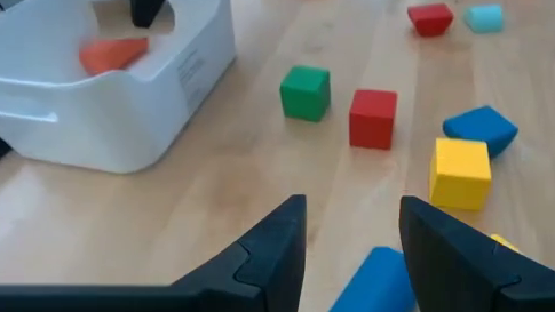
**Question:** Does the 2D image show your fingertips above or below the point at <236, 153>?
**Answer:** Below.

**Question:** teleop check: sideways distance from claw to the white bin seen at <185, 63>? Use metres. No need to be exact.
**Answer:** Left 0.11 metres.

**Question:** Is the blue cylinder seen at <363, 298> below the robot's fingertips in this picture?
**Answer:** Yes.

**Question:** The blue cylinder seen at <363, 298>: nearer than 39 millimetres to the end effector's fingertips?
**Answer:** No.

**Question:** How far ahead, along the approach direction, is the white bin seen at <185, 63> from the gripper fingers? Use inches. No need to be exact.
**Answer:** Roughly 7 inches.

